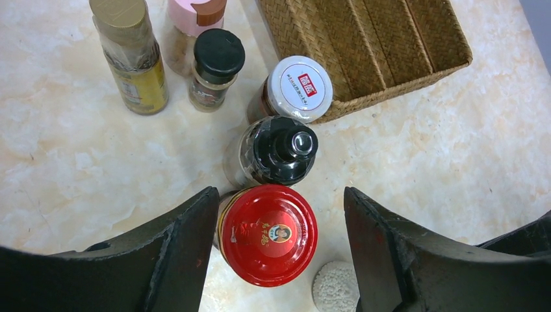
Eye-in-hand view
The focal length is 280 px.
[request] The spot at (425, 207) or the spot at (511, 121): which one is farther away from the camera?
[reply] the spot at (511, 121)
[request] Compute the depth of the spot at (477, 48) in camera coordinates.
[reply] 49.7 cm
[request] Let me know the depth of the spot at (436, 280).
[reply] 6.1 cm
